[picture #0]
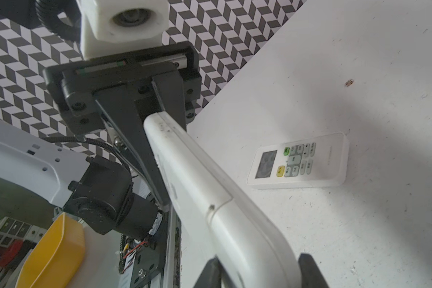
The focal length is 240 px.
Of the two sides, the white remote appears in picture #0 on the right.
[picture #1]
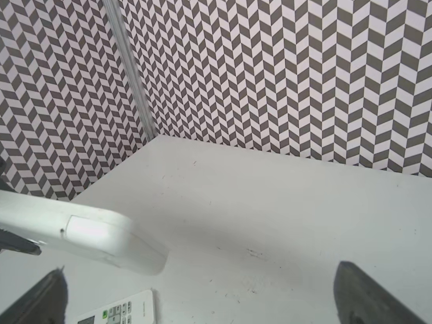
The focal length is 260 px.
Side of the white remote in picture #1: left.
